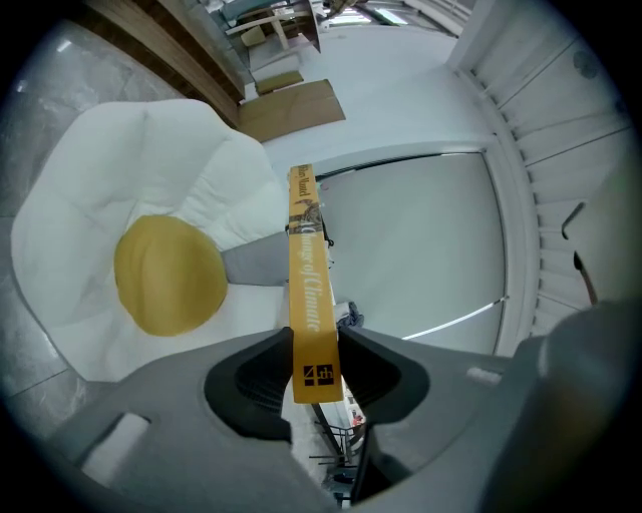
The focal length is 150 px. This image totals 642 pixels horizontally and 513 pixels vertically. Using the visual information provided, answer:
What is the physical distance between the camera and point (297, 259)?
116 millimetres

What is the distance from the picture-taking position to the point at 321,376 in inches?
3.42

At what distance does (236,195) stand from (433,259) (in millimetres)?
1505

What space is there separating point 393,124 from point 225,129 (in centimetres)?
119.9

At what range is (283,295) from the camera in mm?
670

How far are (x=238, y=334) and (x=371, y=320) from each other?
3.918 ft

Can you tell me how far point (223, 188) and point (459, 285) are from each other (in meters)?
1.910

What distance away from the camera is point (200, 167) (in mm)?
331

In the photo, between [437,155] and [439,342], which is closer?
[437,155]

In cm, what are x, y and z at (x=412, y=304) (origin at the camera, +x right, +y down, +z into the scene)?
(85.6, 45.2, 124.1)

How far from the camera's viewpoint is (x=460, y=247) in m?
1.122

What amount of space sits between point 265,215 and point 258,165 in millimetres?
198

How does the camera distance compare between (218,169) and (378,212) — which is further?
(378,212)

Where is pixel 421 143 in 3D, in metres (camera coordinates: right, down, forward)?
(0.789, -0.872, 0.886)

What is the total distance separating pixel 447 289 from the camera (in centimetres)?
118.2

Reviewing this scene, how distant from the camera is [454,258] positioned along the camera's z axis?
1141 mm

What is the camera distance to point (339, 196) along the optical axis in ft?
3.955

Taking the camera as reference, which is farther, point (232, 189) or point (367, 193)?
point (367, 193)

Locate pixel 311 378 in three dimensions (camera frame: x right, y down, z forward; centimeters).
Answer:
(-0.6, 8.4, 8.6)

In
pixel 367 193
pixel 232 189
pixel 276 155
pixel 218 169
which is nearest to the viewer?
pixel 218 169

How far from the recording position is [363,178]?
1161 millimetres

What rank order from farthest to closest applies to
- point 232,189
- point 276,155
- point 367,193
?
point 367,193 > point 276,155 > point 232,189

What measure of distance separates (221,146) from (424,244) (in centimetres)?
147.5
